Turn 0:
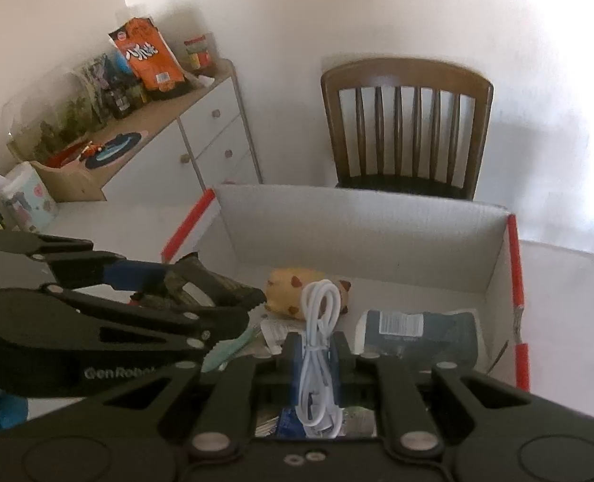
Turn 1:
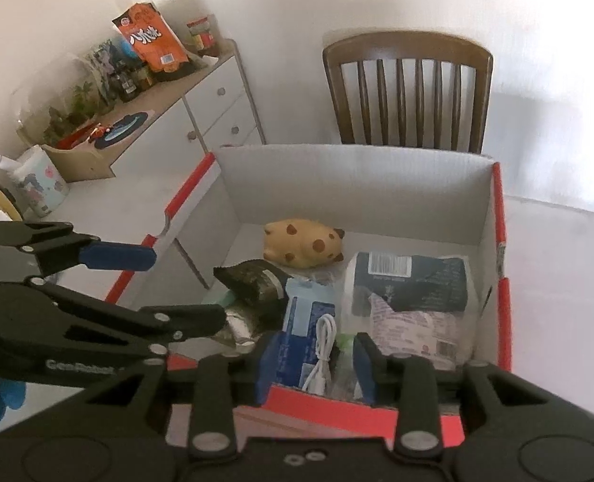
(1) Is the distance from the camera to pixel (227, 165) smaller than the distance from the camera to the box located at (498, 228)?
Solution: Nope.
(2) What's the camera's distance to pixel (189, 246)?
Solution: About 33.4 cm.
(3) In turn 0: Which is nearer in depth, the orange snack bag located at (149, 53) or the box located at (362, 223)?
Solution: The box.
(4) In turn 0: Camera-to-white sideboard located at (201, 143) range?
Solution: About 90.0 cm.
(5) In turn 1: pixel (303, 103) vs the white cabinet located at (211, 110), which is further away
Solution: Pixel (303, 103).
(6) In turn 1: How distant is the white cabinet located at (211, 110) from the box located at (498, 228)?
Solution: About 87.2 cm.
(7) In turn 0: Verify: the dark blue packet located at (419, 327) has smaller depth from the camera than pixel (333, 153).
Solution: Yep.
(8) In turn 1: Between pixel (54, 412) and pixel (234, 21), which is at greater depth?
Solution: Pixel (234, 21).
